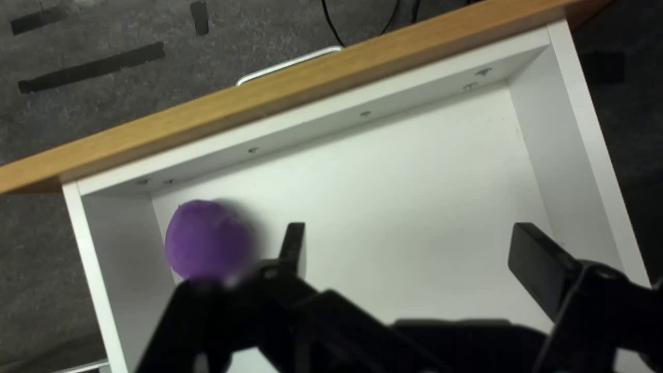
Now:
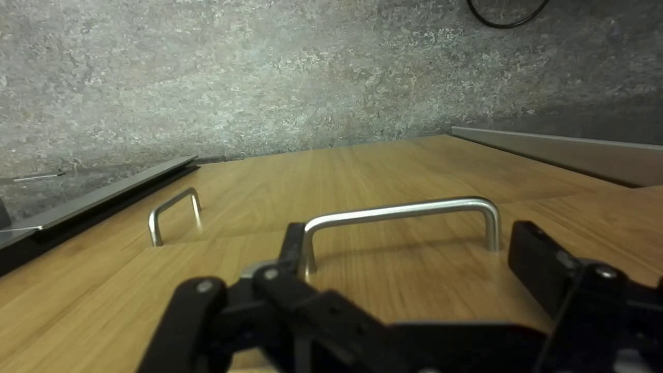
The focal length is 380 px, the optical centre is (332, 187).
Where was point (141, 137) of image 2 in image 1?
hidden
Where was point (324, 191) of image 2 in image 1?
hidden
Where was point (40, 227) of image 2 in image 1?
out of view
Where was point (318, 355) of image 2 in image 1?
on the gripper
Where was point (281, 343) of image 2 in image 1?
on the gripper
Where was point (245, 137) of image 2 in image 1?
hidden
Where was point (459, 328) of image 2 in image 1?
on the gripper
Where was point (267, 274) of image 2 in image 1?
on the gripper
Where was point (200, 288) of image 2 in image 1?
on the gripper
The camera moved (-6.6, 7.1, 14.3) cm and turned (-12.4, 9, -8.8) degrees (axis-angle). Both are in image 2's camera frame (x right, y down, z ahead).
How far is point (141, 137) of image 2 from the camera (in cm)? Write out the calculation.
Match in image 1: hidden, so can't triangulate
Depth by eye ≈ 94.1 cm
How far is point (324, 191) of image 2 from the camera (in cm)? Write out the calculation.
Match in image 1: hidden, so can't triangulate
Depth by eye ≈ 46.1 cm
